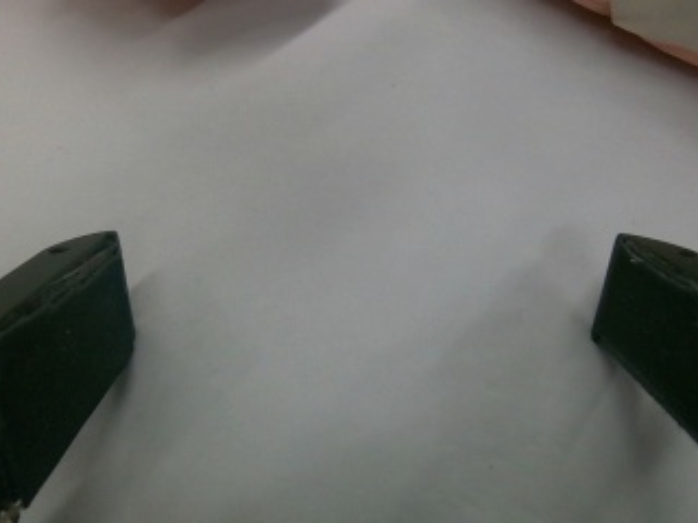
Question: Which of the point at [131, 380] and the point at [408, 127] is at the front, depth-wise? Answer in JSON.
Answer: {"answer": "point at [131, 380]"}

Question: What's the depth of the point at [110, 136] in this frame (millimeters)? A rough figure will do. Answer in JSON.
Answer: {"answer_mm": 111}

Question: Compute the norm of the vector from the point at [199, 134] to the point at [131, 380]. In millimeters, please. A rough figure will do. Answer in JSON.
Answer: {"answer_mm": 59}

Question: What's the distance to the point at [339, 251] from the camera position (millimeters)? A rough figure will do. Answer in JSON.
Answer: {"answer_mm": 103}

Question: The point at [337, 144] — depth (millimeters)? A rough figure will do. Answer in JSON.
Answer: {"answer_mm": 114}

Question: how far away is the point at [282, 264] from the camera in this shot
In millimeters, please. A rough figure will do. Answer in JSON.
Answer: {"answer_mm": 100}

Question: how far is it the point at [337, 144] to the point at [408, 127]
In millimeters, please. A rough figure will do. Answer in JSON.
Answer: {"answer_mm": 19}

